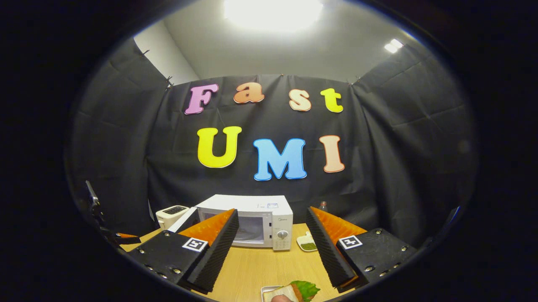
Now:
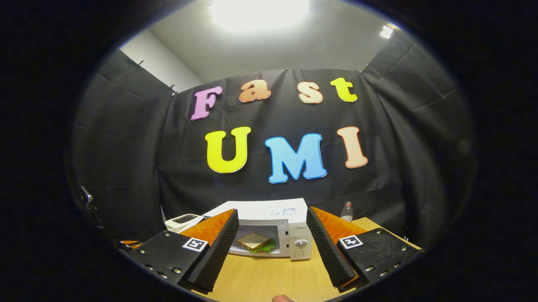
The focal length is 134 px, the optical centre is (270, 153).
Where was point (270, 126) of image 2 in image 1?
[259, 127]
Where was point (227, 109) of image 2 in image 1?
[220, 107]
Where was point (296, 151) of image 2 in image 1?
[280, 153]
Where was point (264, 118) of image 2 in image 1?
[254, 120]
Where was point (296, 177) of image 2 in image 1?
[278, 176]
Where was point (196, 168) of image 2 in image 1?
[186, 161]
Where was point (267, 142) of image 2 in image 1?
[255, 143]
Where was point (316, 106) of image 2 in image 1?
[303, 114]
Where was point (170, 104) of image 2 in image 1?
[165, 96]
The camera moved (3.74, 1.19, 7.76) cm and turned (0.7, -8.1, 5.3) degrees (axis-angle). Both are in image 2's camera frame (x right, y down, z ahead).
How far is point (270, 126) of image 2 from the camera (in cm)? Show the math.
In image 1: (259, 127)
Lens distortion: small
Corrected for the turn = (259, 127) rotated by (-0.7, 8.1, -5.3) degrees = (276, 129)
Shift in x = 276 - 270 = 6 px, too small to triangulate
Depth ≈ 82.3 cm
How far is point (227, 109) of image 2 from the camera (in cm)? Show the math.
In image 1: (220, 107)
Lens distortion: too large to triangulate
Depth ≈ 88.4 cm
